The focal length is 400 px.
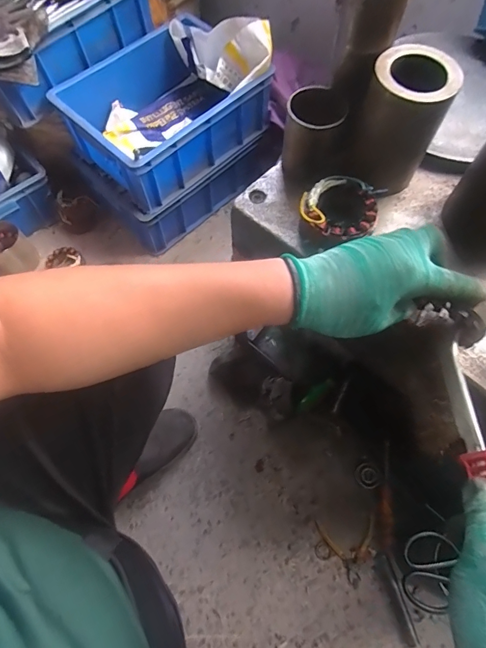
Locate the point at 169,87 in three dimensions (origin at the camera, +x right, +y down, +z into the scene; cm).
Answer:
(-18.4, -59.4, 100.3)

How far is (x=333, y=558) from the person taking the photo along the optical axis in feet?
2.418

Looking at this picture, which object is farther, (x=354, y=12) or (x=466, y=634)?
(x=354, y=12)

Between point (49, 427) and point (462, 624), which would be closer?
point (462, 624)

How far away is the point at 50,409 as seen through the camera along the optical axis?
43.0 centimetres

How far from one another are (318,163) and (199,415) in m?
0.556

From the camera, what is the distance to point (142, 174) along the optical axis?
778 mm

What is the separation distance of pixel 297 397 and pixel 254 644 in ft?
1.427

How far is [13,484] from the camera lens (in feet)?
1.322

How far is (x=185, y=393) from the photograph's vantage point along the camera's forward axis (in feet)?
2.852

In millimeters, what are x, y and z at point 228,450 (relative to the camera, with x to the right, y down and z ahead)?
(-30, 262, 814)

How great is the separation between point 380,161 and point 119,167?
579 millimetres

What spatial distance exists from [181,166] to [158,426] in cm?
53.6

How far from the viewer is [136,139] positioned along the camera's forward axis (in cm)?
95.5

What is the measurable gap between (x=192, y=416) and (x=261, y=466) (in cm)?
17.4

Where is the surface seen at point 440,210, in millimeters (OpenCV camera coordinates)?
(252, -144, 502)

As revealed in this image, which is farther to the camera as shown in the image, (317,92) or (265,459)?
(265,459)

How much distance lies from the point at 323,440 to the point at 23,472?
1.897ft

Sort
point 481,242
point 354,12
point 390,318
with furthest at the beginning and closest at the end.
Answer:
point 481,242
point 354,12
point 390,318

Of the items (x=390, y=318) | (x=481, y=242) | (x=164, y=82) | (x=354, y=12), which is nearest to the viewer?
(x=390, y=318)

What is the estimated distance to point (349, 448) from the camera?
0.812m

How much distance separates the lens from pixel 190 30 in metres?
0.892

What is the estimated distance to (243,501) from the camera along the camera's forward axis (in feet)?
2.539
